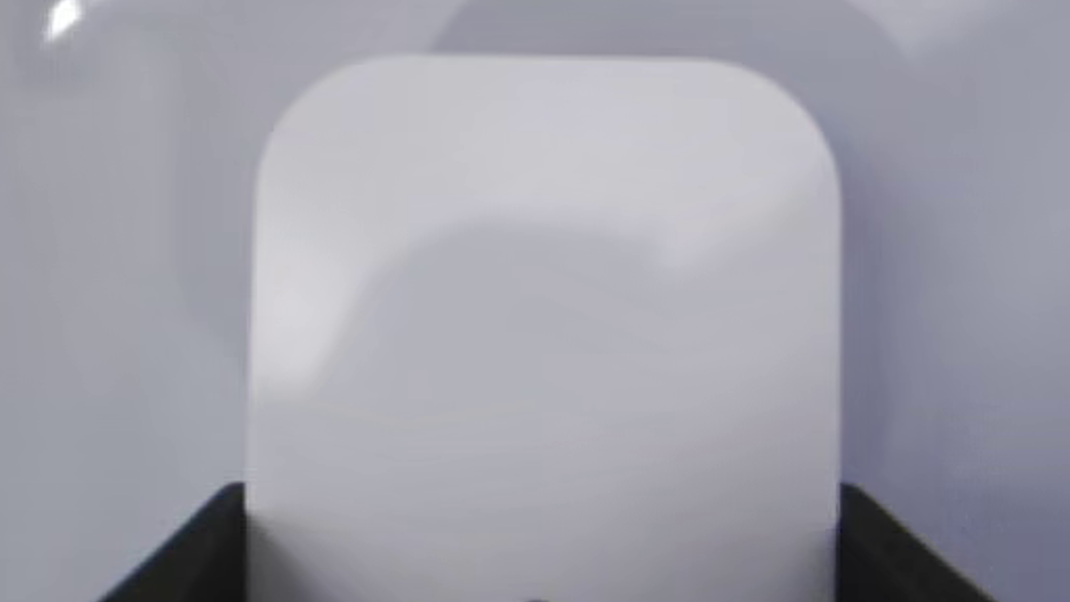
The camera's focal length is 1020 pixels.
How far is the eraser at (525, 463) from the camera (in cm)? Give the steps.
Physical span ≈ 6.0 cm
Opposite edges: (248, 459), (839, 469)
Span in the image = √((839 - 248)² + (469 - 459)²) = 591 px
Depth = focal length · physical span / span in the image = 1020 · 6.0 / 591 = 10.4 cm
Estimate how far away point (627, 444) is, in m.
0.10
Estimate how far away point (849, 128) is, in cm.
13.0
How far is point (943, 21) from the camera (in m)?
0.13
